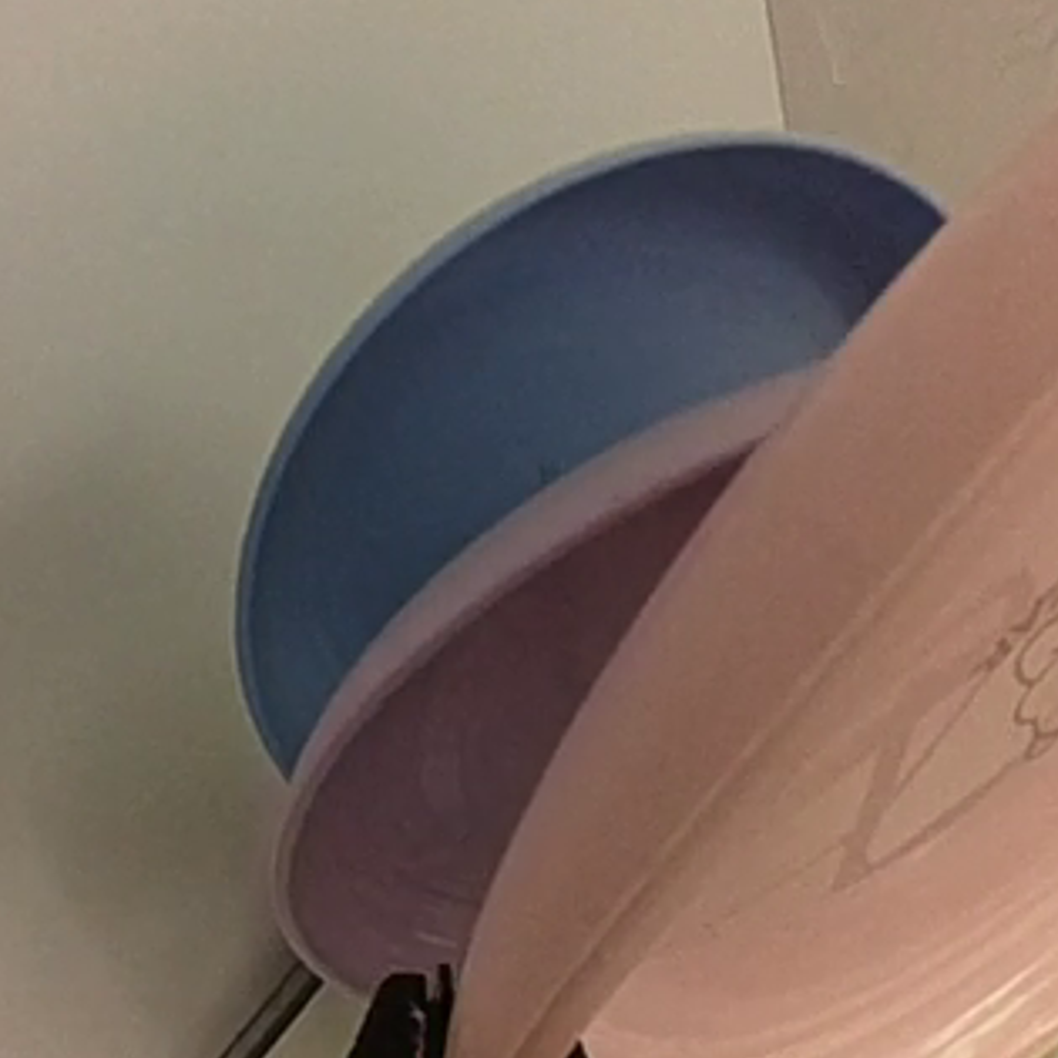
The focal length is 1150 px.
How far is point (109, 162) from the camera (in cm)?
38.8
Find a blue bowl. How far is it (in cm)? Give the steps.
Location: (680, 270)
Opposite edges: (238, 602), (829, 147)
Apparent span = √((829 − 238)² + (602 − 147)²) = 746 px
Physical span ≈ 14.0 cm
Depth = focal length × physical span ÷ apparent span = 1150 × 14.0 ÷ 746 = 21.6 cm
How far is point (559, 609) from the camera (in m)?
0.17
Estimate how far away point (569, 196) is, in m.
0.20
